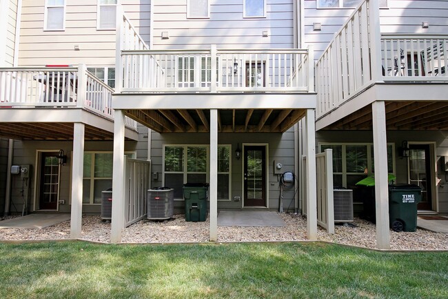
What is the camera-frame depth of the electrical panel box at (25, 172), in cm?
730.1
